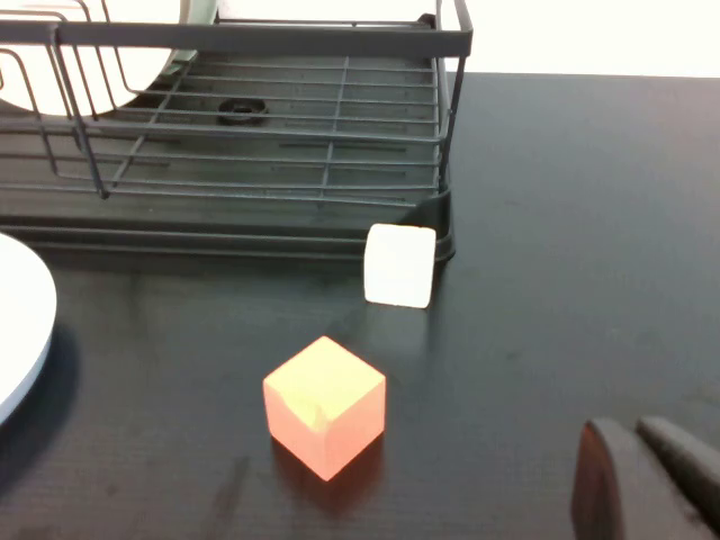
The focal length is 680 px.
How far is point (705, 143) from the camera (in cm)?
53.8
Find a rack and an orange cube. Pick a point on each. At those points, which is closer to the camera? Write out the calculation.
Rack: at (281, 39), depth ≈ 34.1 cm
Orange cube: at (324, 405), depth ≈ 28.5 cm
Depths: 28.5 < 34.1
Answer: orange cube
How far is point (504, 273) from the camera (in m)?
0.409
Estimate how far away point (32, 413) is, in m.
0.322
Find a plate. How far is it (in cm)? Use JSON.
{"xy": [17, 326], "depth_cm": 34.4}
